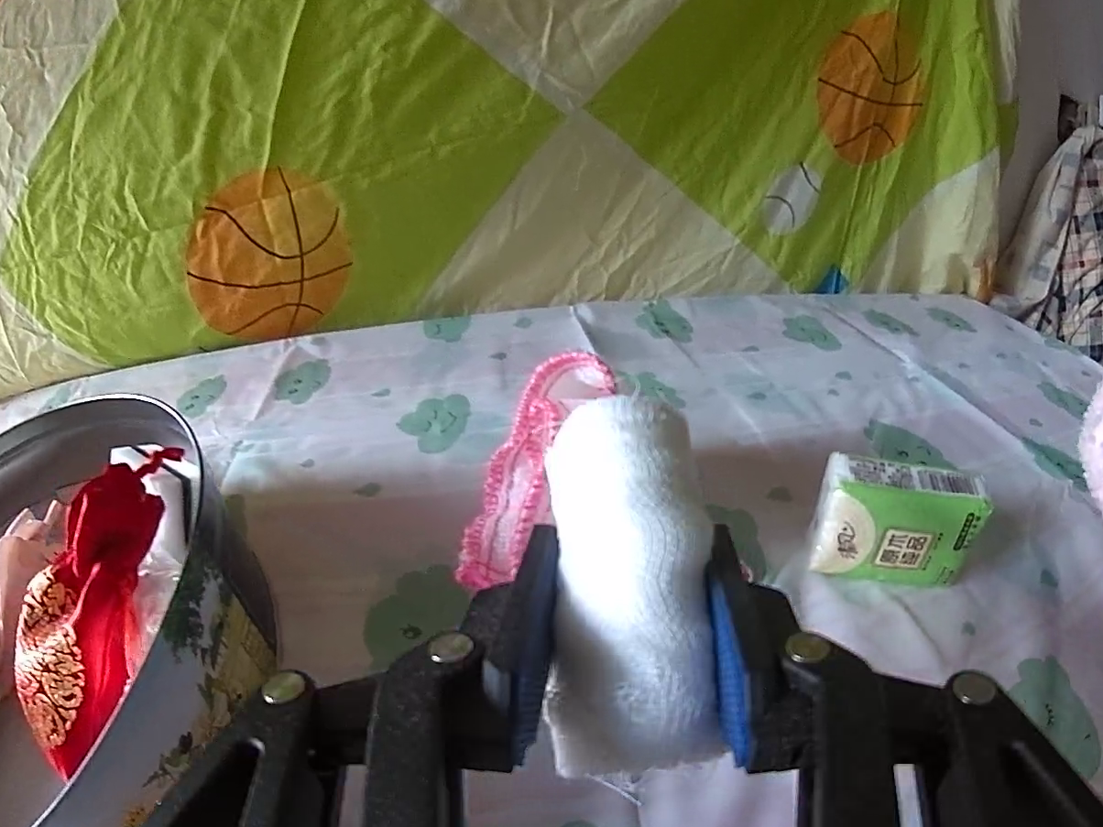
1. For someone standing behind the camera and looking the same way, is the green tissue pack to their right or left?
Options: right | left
right
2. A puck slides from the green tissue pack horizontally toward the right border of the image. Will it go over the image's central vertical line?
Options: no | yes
no
